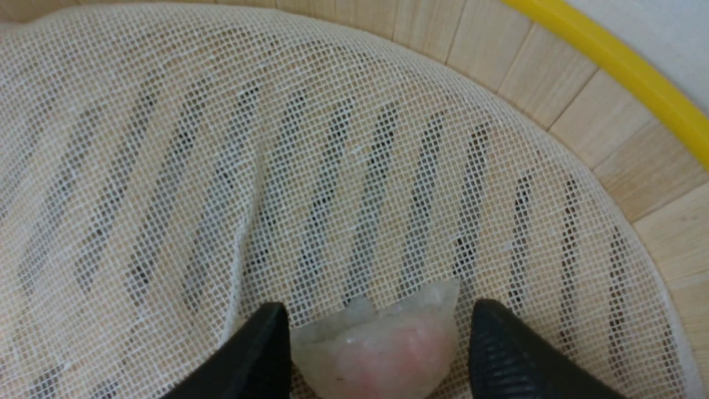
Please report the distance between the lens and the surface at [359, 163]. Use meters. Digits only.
0.14
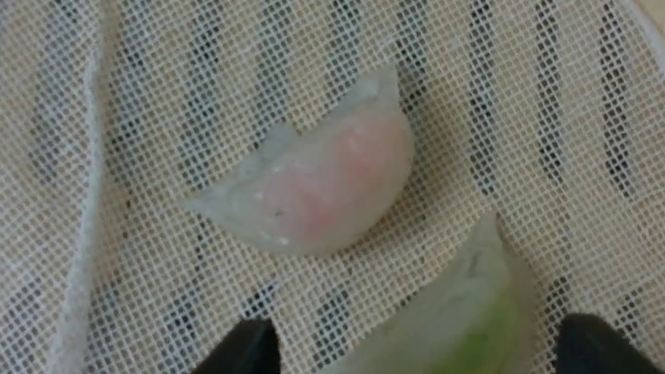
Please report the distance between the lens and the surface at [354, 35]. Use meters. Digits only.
0.17
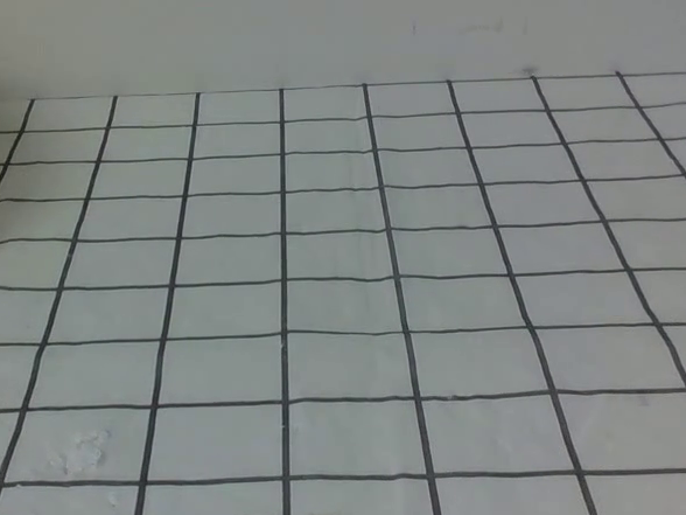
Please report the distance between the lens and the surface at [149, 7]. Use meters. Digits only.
0.57
